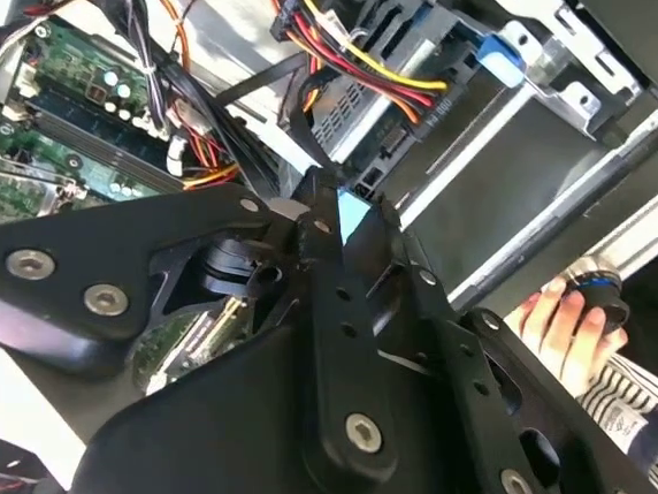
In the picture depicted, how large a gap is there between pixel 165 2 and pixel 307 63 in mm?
96

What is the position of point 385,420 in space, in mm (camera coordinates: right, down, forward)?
(8, 25, 67)

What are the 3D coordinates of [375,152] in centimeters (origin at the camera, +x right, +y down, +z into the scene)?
(1.8, -3.7, 18.0)

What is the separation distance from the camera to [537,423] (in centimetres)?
9.7

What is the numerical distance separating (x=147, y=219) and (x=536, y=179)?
18.2 centimetres

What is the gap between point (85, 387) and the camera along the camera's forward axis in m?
0.065

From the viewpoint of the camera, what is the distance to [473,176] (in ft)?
0.868

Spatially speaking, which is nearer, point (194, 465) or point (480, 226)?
point (194, 465)

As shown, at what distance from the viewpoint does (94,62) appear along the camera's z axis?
268 mm

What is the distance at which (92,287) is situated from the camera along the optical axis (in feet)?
0.225

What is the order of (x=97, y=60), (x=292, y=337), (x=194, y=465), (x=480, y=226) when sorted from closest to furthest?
(x=194, y=465), (x=292, y=337), (x=480, y=226), (x=97, y=60)

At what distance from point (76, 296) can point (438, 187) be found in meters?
0.150

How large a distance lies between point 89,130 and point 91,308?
0.239 metres

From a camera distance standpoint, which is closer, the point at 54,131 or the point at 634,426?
the point at 54,131

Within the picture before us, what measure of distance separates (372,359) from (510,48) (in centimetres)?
13.0

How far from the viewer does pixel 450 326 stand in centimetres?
9.8

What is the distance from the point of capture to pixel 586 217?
18.1 centimetres

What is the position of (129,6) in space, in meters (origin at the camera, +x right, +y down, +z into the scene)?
(-0.089, -0.108, 0.197)

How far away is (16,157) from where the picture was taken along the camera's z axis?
11.39 inches

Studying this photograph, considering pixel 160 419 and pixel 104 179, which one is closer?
pixel 160 419

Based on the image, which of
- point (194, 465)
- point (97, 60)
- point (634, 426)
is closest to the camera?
point (194, 465)

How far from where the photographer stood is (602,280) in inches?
16.75

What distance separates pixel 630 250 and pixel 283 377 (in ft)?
1.554
